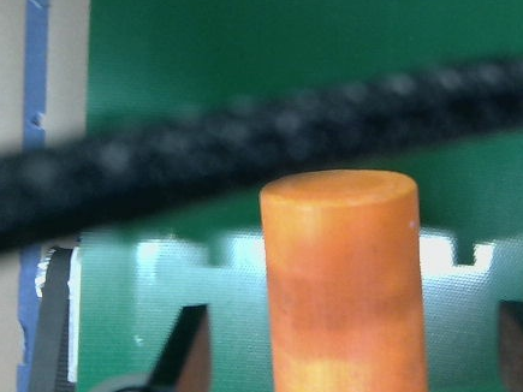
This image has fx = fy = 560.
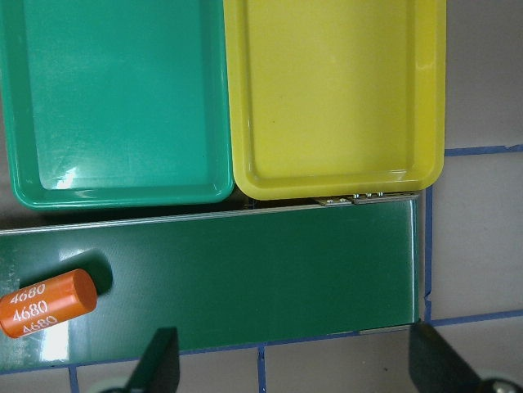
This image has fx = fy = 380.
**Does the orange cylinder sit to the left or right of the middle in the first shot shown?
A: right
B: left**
A: right

